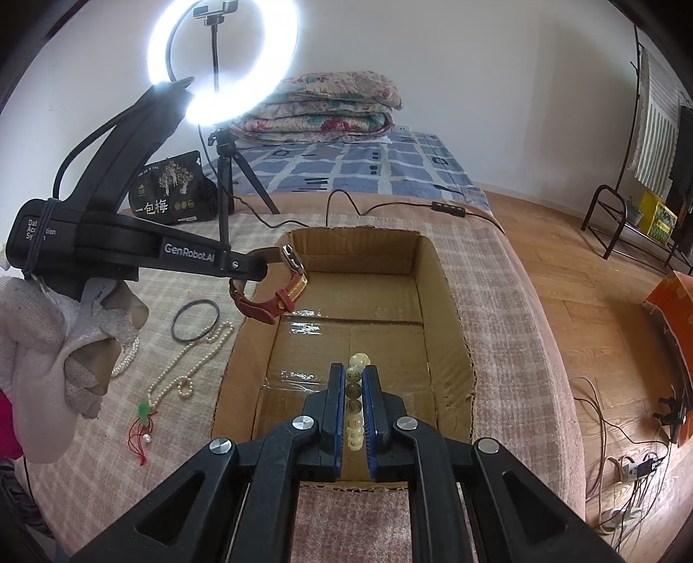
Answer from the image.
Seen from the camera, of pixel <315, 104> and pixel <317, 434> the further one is pixel <315, 104>.
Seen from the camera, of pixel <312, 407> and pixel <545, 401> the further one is pixel <545, 401>.
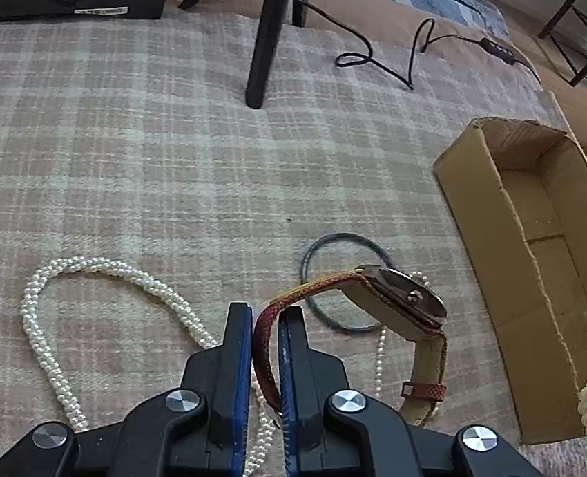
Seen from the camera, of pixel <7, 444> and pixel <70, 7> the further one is pixel <70, 7>.
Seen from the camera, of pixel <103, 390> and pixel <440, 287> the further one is pixel <440, 287>.
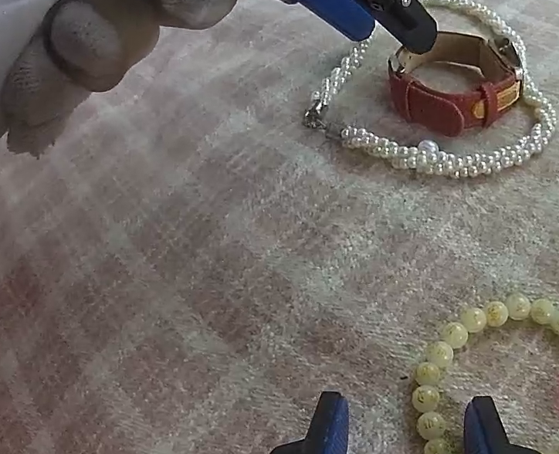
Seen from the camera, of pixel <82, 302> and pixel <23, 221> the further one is pixel <23, 221>.
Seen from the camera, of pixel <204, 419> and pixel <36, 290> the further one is pixel <36, 290>.
